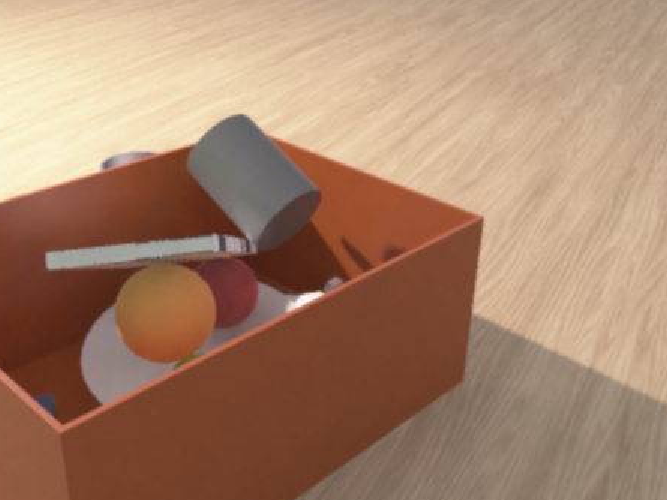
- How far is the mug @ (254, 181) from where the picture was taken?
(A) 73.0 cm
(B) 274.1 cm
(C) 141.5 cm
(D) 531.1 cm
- A
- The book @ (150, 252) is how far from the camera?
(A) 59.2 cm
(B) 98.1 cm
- A
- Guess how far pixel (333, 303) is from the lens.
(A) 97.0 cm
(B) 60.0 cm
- B
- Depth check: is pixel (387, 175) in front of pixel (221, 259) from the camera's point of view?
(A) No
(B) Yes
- A
